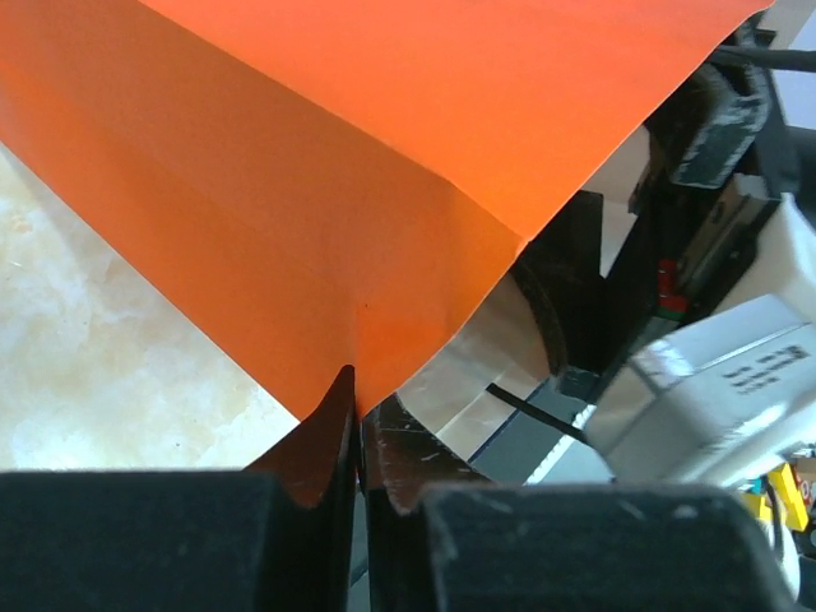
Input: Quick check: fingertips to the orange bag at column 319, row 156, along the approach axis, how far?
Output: ~0.8 centimeters
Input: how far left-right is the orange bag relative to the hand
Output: Left: 0.8 centimeters
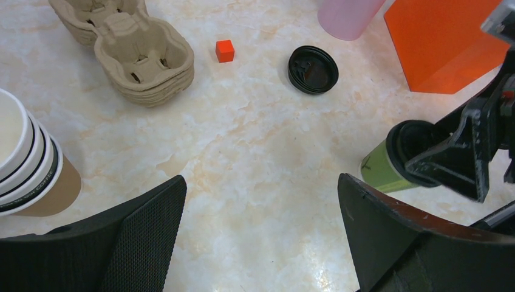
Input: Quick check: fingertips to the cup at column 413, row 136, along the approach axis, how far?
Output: ~14.1 centimeters
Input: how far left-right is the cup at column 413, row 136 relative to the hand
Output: Right: 19.2 centimeters
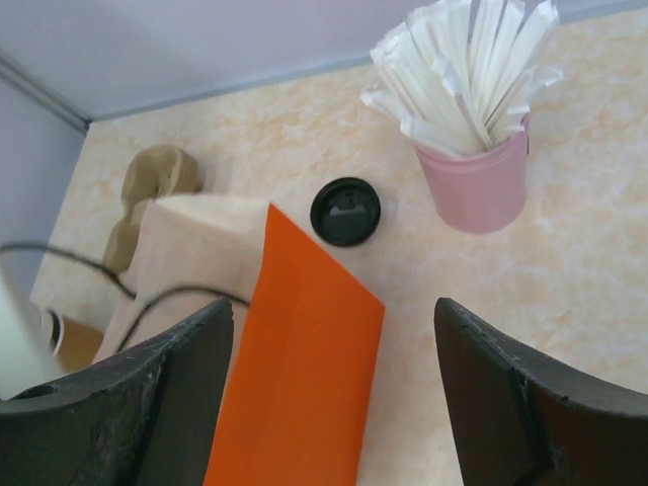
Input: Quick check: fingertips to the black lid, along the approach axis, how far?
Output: ~33.1 centimeters
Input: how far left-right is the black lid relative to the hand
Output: Right: 0.6 centimeters
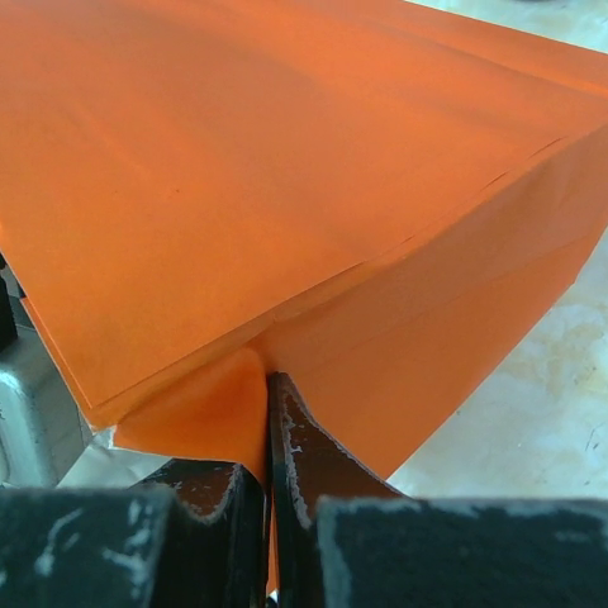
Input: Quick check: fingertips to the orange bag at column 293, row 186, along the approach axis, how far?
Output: ~3.7 centimeters
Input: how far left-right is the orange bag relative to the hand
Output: Right: 0.6 centimeters
